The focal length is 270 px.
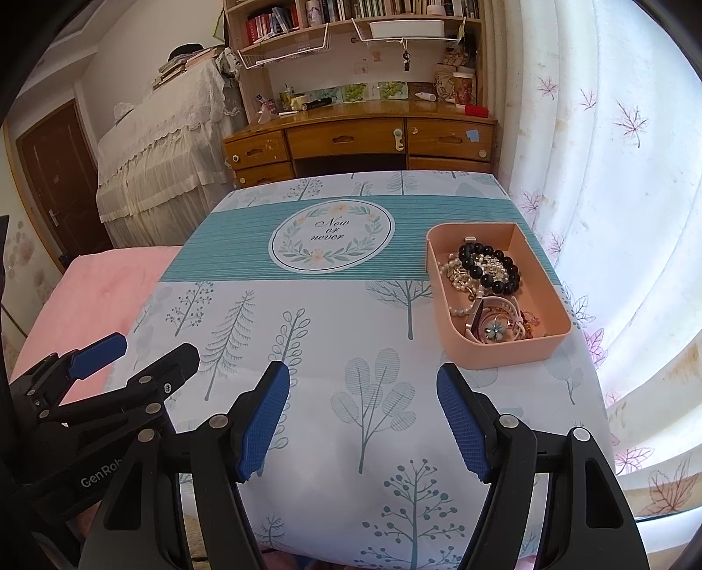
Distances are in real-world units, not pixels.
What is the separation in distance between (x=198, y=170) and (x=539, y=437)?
4.795 feet

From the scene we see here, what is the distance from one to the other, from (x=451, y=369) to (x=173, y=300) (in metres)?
0.44

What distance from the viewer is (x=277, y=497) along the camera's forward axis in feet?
0.59

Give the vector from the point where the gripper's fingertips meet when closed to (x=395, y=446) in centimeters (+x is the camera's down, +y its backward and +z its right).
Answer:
(8.7, -7.6, 2.8)

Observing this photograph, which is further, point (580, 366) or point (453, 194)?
point (453, 194)

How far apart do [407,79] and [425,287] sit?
1.41 metres

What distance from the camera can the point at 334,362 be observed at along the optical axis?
26.7cm

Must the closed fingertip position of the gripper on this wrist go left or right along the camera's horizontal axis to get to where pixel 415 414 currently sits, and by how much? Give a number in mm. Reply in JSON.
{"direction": "right", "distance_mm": 47}

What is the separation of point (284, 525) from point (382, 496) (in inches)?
3.51

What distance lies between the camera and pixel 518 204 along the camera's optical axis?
67.5cm

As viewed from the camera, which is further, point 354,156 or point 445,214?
point 354,156

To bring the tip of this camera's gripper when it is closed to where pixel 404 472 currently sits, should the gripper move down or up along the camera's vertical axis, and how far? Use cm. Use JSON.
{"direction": "down", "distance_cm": 10.4}

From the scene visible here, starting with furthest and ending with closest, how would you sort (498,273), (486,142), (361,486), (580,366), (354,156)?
(354,156)
(486,142)
(498,273)
(580,366)
(361,486)

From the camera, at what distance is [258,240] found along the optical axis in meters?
0.44

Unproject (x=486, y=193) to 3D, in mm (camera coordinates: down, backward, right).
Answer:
(-215, -465, 248)

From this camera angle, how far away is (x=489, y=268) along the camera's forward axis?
0.30 meters

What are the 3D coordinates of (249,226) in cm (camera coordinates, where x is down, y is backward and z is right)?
(-14.6, -47.6, -21.6)

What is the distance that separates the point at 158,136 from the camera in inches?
38.75

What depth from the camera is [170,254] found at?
725 millimetres

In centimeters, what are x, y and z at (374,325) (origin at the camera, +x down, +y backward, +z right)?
(2.6, -29.2, 1.3)

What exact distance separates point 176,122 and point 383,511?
170.6cm

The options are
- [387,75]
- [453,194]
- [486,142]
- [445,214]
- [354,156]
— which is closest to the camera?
[445,214]

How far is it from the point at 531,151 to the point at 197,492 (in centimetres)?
82.5

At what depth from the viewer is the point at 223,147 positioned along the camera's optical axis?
3.633 feet

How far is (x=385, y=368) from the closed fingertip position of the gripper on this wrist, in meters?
0.13

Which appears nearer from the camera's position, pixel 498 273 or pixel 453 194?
pixel 498 273

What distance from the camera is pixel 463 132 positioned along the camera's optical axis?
808mm
